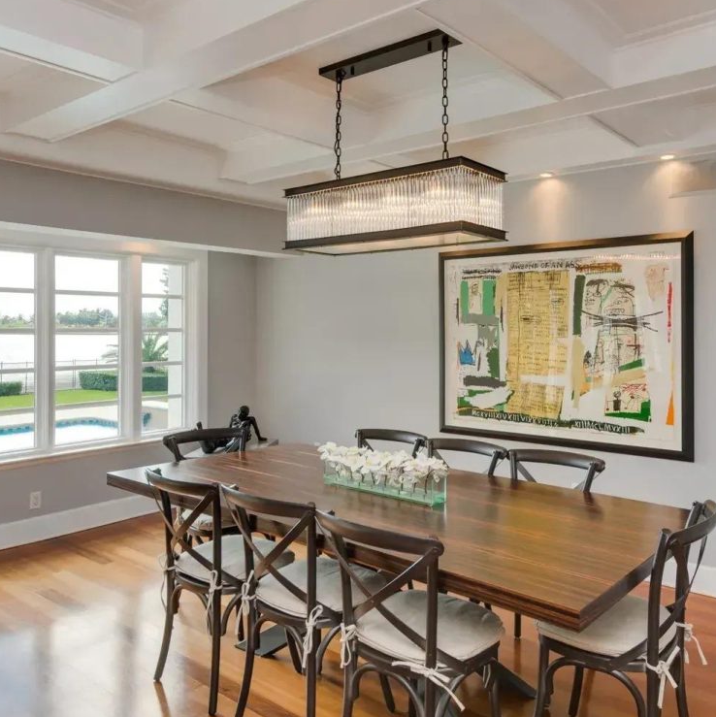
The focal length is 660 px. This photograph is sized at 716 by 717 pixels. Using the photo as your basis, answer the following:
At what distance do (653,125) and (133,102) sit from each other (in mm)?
2609

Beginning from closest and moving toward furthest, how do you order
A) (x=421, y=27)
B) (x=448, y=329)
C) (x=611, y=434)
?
(x=421, y=27) → (x=611, y=434) → (x=448, y=329)

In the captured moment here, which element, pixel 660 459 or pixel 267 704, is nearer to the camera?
pixel 267 704

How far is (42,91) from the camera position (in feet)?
11.0

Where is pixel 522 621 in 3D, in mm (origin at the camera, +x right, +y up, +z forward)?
(880, -1399, 3510)

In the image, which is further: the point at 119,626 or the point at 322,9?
the point at 119,626

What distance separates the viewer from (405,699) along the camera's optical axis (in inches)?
111

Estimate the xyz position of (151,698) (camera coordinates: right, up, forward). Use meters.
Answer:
(-0.86, -1.42, 2.84)

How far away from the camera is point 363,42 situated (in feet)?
9.17

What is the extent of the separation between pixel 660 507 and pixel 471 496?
2.60 feet

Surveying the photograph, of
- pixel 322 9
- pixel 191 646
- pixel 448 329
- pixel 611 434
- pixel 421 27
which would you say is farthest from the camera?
pixel 448 329

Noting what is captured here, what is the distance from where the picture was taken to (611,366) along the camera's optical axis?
4.00m

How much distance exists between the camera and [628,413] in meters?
3.96

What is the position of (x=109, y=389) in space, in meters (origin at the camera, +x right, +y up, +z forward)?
(-2.06, -0.25, 5.64)

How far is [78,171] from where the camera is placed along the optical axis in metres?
4.20

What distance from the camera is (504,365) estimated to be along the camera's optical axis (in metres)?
4.48

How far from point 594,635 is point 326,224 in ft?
6.68

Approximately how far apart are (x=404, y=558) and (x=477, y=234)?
130 centimetres

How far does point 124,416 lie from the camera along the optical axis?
18.7 feet

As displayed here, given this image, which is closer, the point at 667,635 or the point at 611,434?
the point at 667,635

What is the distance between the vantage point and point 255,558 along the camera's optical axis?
267 centimetres

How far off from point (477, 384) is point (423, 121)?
6.24ft

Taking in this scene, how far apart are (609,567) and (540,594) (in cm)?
34
